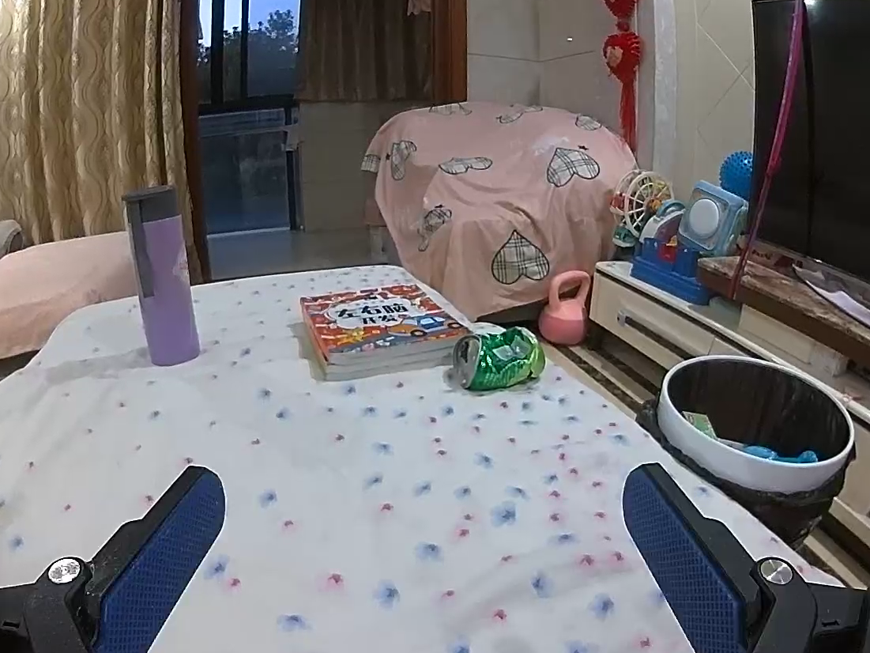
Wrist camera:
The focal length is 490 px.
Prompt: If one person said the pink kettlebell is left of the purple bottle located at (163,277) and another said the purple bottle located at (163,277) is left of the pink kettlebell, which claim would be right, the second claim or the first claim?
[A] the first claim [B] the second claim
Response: B

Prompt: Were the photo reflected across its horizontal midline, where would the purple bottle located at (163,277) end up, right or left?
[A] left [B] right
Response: A

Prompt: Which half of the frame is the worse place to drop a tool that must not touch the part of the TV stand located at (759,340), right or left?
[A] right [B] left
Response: A

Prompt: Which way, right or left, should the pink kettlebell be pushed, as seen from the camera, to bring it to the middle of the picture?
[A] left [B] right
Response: A

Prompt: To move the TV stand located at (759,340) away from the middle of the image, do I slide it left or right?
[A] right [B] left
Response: A

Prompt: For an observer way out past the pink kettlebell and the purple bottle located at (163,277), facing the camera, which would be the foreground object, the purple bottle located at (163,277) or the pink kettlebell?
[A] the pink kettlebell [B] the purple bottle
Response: A

